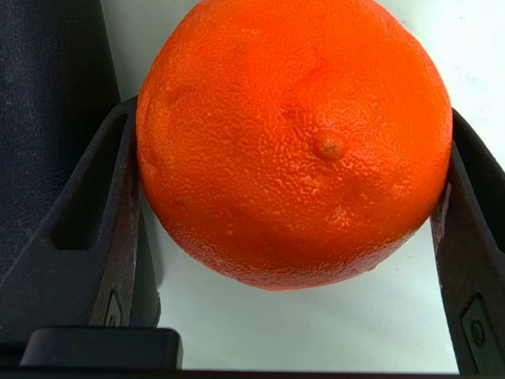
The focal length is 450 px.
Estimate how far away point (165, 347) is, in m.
0.061
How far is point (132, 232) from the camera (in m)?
0.097
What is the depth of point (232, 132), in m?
0.082
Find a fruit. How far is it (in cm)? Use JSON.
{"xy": [294, 109], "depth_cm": 8.0}
